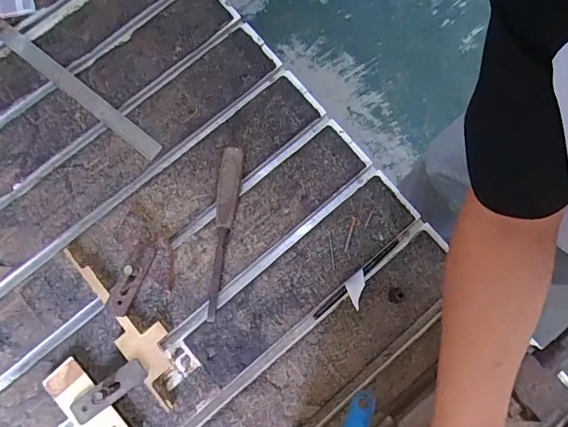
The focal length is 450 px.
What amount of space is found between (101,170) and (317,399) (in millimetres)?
428

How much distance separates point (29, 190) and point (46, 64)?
0.188 metres

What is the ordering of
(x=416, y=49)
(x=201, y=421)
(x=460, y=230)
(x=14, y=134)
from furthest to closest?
(x=416, y=49) > (x=14, y=134) > (x=201, y=421) > (x=460, y=230)

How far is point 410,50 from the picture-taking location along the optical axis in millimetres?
1523

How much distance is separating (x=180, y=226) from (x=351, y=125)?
944 millimetres

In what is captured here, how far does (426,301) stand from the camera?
1.955ft

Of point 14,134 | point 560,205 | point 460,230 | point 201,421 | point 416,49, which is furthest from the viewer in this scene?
point 416,49

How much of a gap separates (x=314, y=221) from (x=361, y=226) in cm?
6.5

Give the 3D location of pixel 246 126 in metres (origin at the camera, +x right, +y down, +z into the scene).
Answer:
(-0.054, -0.125, 0.641)

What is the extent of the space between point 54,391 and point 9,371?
71 mm

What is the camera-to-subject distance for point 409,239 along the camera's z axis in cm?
61.9

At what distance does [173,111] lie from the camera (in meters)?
0.645

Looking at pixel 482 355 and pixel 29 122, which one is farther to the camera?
pixel 29 122

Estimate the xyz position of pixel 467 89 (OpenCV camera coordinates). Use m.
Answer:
(0.608, -0.412, 1.484)

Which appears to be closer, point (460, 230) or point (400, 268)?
point (460, 230)

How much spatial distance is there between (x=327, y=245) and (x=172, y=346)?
9.70 inches

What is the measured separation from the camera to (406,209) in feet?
2.050

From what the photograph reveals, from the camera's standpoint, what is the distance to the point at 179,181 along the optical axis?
0.625 meters

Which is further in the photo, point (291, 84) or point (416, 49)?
point (416, 49)

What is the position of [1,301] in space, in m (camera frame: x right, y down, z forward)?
(-0.380, 0.118, 0.599)

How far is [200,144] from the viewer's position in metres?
0.642

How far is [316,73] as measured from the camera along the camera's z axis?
146.6 centimetres

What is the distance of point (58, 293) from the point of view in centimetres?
59.8
